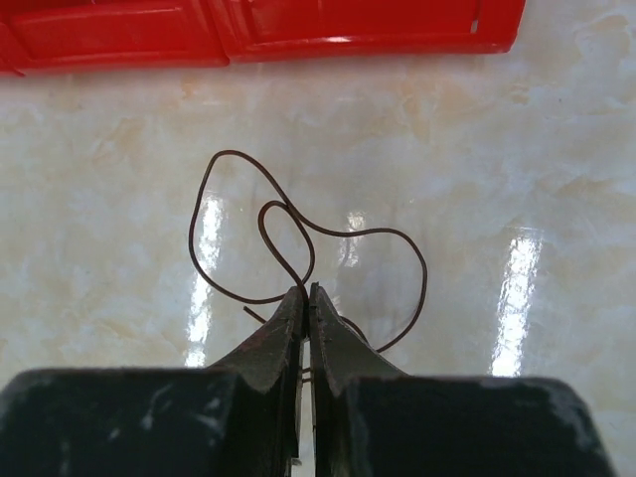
Q: Estimate, in the real 3D scene, the distance from the spot at pixel (556, 60) to the spot at pixel (373, 343).
A: 152 mm.
Q: Estimate how far from the lens the spot at pixel (208, 103) is.
A: 210 mm.
Q: Estimate depth: the spot at pixel (373, 343).
A: 189 mm.
